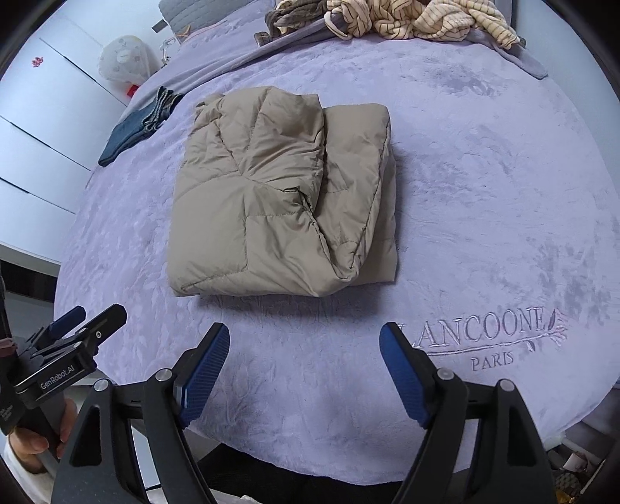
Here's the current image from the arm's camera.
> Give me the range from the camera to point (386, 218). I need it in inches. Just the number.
8
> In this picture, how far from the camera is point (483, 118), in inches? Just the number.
9
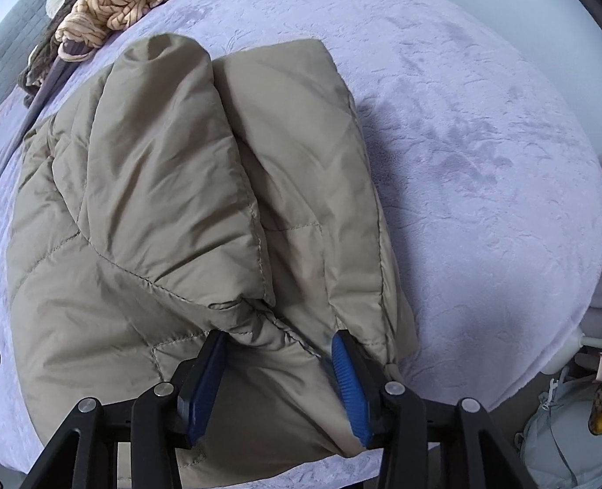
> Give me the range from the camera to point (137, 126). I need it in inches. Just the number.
4
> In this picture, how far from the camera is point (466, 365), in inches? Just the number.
5
